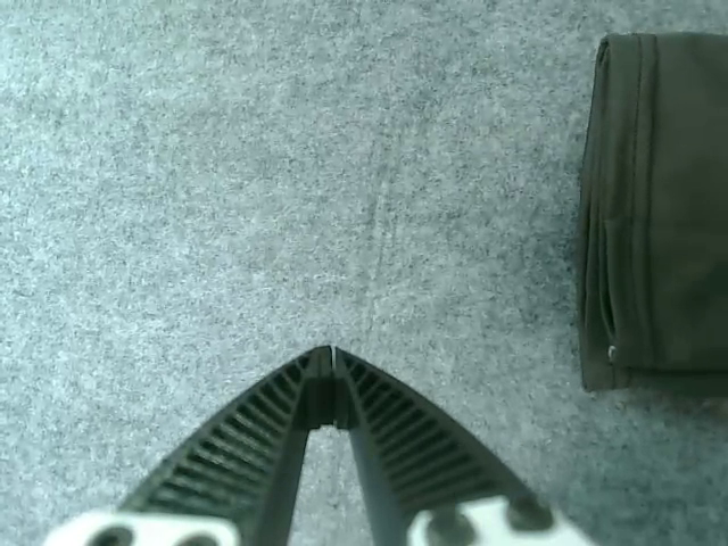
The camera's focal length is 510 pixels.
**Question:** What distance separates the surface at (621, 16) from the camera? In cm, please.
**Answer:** Estimated at 26.0 cm.

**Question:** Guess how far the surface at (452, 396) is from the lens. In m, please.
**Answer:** It's 0.256 m away.

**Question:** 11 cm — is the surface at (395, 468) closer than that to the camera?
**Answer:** yes

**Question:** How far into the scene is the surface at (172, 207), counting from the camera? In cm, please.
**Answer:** Somewhere near 30.1 cm.

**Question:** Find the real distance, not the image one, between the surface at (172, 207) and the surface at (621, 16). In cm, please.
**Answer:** Approximately 26.2 cm.

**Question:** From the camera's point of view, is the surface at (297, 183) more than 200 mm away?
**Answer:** yes

